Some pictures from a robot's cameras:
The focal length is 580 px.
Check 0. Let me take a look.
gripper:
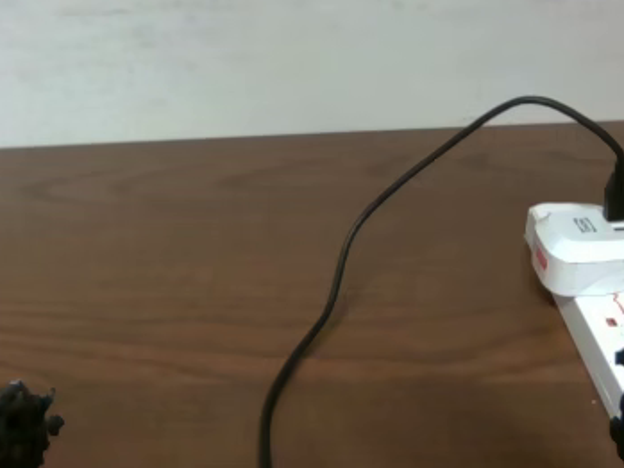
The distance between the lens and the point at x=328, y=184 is 51.5 cm.
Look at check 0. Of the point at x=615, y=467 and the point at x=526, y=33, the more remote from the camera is the point at x=526, y=33.
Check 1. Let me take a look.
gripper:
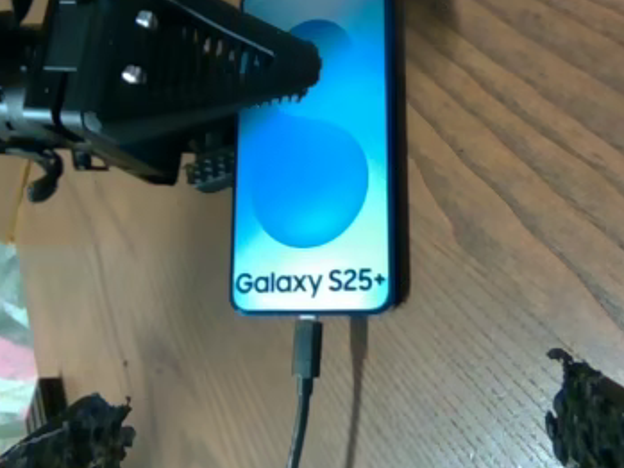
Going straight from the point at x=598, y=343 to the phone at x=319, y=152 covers 13.3 cm.
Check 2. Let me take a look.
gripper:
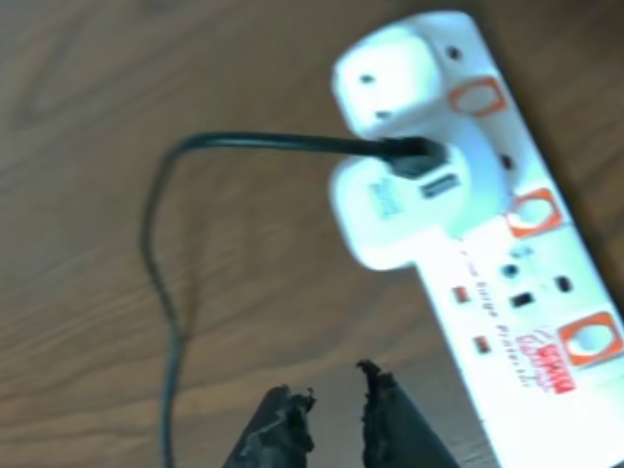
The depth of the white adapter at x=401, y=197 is 22.3 cm.
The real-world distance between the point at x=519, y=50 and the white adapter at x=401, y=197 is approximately 9.9 cm.
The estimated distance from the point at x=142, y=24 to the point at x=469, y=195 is 25.5 cm.
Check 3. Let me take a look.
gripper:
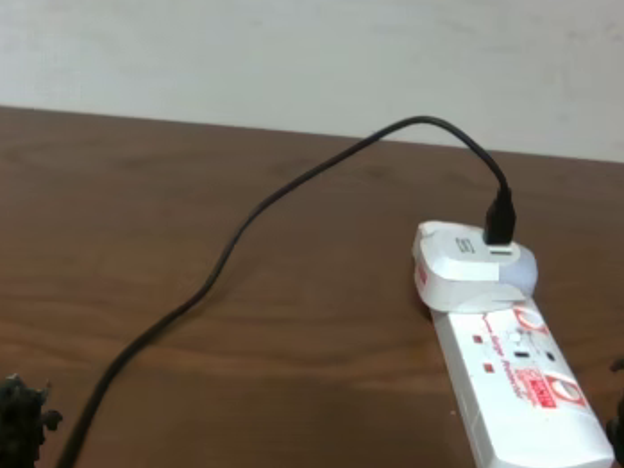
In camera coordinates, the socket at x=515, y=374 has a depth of 30.2 cm.
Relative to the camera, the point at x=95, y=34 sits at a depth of 55.7 cm.
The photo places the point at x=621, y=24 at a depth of 56.6 cm.
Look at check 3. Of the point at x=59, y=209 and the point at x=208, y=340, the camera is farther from the point at x=59, y=209.
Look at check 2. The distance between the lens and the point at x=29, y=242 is 40.5 cm.
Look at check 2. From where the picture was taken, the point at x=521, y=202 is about 23.7 cm away.
